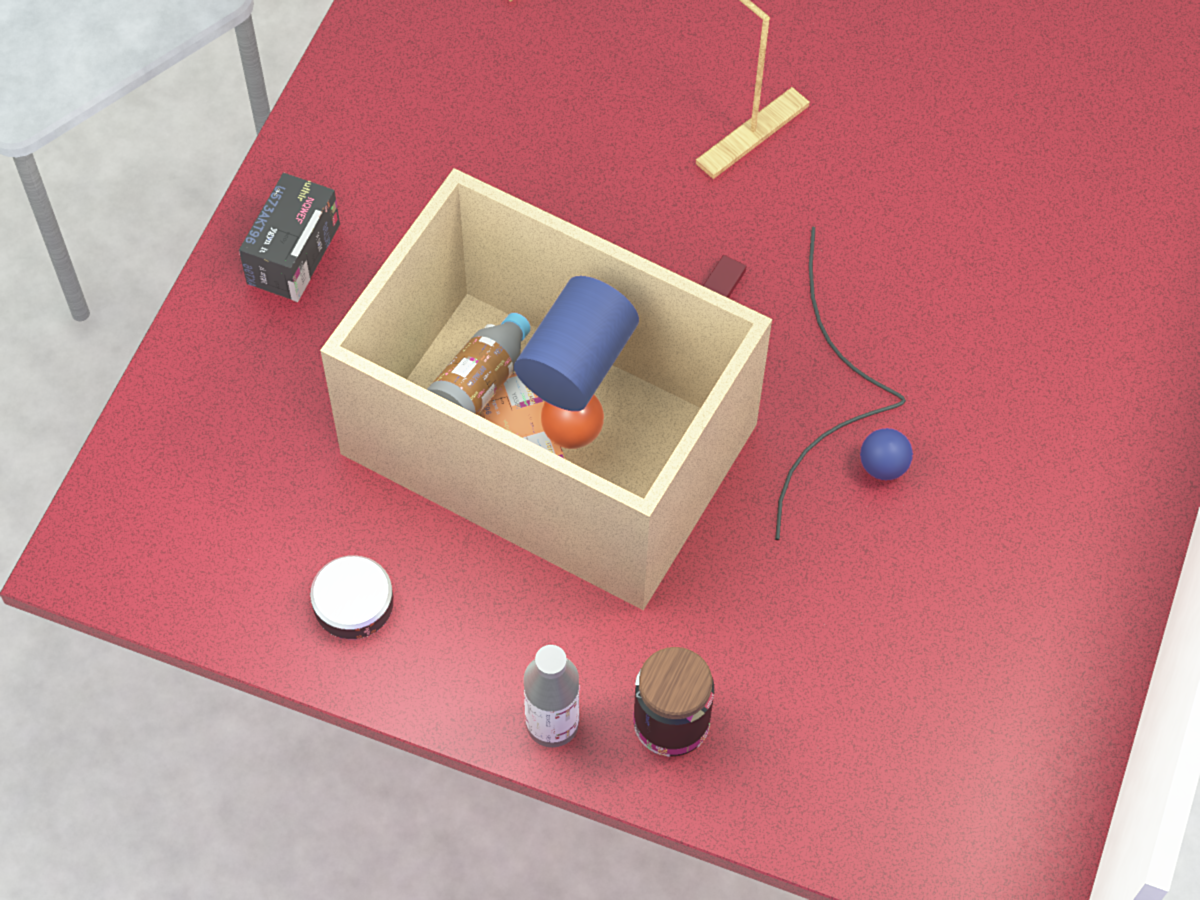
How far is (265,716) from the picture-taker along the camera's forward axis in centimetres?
314.5

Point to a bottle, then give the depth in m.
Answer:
(551, 698), 2.161 m

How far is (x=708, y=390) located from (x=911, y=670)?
376mm

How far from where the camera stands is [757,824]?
223.0cm

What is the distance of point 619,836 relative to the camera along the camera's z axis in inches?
120.66

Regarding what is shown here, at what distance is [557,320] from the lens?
2.252 meters

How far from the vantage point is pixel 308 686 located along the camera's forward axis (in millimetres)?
2297

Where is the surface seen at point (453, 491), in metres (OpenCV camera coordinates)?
(-0.156, 0.044, 2.350)

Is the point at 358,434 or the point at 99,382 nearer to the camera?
the point at 358,434

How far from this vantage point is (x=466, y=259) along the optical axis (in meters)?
2.462

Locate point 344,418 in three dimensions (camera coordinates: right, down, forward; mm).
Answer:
(-271, -33, 2344)

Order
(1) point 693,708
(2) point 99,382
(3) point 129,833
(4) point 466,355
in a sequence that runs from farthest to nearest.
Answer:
(2) point 99,382 > (3) point 129,833 > (4) point 466,355 > (1) point 693,708

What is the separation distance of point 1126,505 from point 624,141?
730mm

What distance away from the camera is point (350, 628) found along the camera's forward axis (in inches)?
90.34

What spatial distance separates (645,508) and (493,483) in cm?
20.0

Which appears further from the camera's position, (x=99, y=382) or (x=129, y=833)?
(x=99, y=382)

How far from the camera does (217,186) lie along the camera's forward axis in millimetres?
3584

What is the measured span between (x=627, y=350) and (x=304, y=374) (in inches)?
14.36
